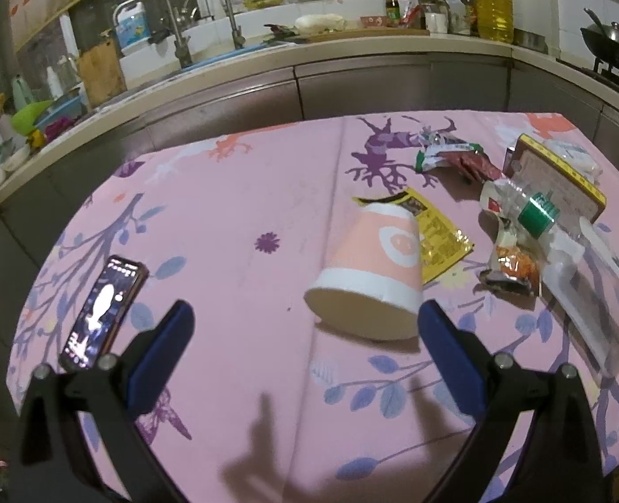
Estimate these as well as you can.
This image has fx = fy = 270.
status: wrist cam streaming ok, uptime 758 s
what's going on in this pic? A gripper is over a kitchen table with various items on it, in front of a counter with a sink.
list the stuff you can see A phone, a paper cup, snack wrappers, a clear plastic bottle and a box on a tablecloth, with a kitchen counter behind.
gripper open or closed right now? It's open.
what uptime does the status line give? The uptime is 758 s.
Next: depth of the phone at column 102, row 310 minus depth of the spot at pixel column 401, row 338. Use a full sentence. The distance from the camera to the phone at column 102, row 310 exceeds that to the spot at pixel column 401, row 338 by 5.8 centimetres.
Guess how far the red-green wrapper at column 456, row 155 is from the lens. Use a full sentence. The red-green wrapper at column 456, row 155 sits 24.2 centimetres from the camera.
